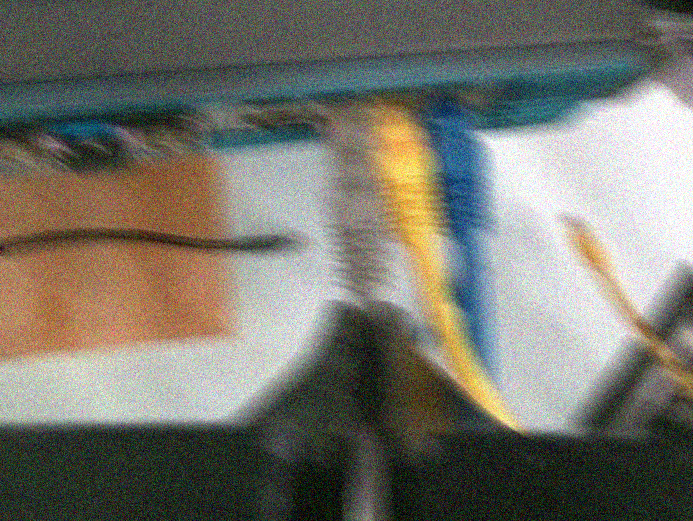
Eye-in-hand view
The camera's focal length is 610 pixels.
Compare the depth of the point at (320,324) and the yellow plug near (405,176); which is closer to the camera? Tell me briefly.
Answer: The yellow plug near (405,176).
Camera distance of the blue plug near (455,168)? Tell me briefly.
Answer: Close to 150 millimeters.
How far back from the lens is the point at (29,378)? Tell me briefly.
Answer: Maybe 397 millimeters.
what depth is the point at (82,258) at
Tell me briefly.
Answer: 403 millimeters, roughly.
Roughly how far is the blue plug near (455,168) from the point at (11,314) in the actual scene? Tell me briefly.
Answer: ~341 millimeters
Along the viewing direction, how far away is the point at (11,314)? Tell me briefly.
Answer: Looks like 391 millimeters.
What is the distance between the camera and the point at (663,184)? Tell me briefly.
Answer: The depth is 500 millimeters.
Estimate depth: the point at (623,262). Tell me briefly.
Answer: About 485 millimeters from the camera.
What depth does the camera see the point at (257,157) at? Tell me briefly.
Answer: Around 445 millimeters.
